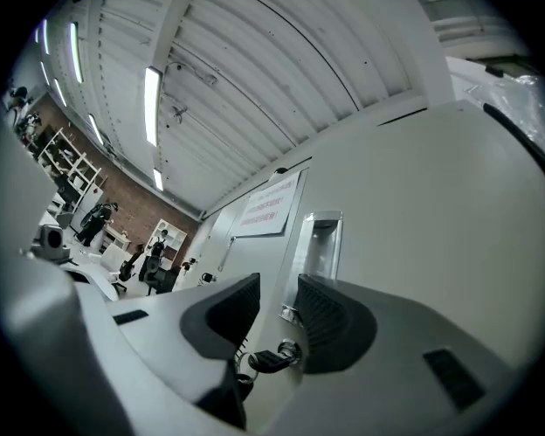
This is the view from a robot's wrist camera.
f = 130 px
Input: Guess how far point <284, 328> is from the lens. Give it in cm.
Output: 13 cm.
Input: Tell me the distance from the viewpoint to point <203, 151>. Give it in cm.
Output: 187 cm.
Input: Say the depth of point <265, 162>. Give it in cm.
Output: 175 cm.
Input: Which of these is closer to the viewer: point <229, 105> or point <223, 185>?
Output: Point <229, 105>.
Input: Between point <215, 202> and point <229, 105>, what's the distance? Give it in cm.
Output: 281 cm.
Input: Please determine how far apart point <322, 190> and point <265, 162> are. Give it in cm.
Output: 172 cm.
